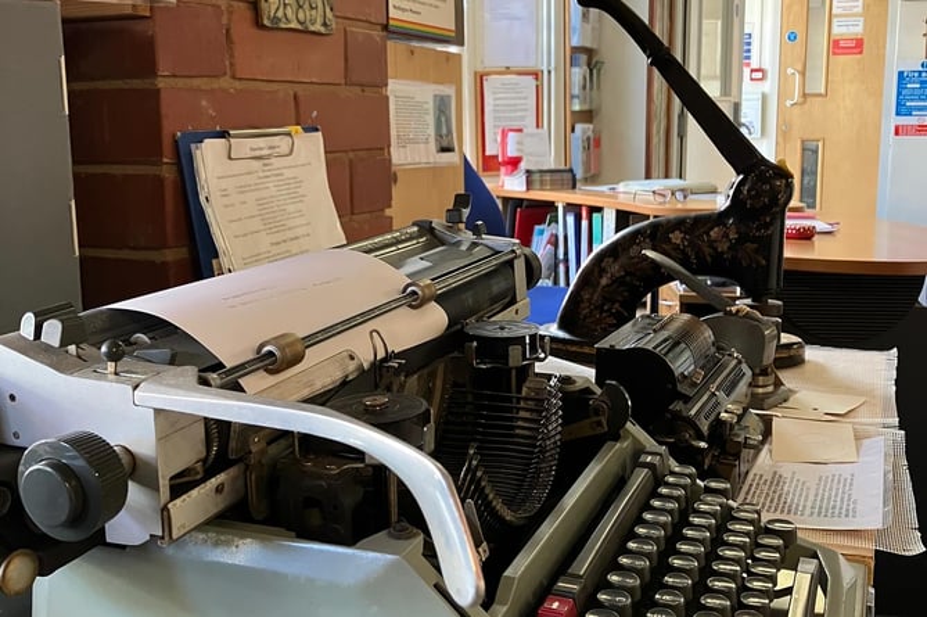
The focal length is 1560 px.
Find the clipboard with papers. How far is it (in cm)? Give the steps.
Location: (257, 196)
Edge pixels: (184, 182), (337, 212)
Size in the image = sqrt((337 - 184)**2 + (212 - 182)**2) = 156 px
Physical size ~ 20.7 cm
Distance from the camera = focal length * physical size / size in the image = 1560 * 20.7 / 156 = 207.0 cm
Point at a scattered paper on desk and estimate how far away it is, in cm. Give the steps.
Location: (822, 490)
Edge pixels: (740, 491), (884, 488)
Size in the image = sqrt((884 - 740)**2 + (491 - 488)**2) = 144 px
Physical size ~ 19.1 cm
Distance from the camera = focal length * physical size / size in the image = 1560 * 19.1 / 144 = 206.9 cm
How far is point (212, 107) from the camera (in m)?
2.044
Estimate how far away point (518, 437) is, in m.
1.801
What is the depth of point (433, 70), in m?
2.820
